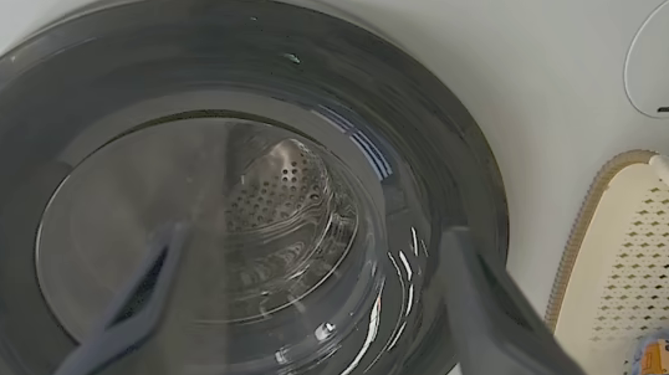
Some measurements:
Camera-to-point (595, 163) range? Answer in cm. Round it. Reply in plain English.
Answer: The distance between the lens and point (595, 163) is 52 cm.
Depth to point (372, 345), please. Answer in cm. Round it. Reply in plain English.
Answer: The estimated depth of point (372, 345) from the camera is 55 cm.
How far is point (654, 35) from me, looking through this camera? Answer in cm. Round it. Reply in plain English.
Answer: Seen from the camera, point (654, 35) lies at a depth of 47 cm.
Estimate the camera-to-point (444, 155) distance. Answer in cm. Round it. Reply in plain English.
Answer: The camera sees point (444, 155) at a depth of 44 cm.
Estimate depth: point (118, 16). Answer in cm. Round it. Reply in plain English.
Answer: Point (118, 16) has a depth from the camera of 35 cm.
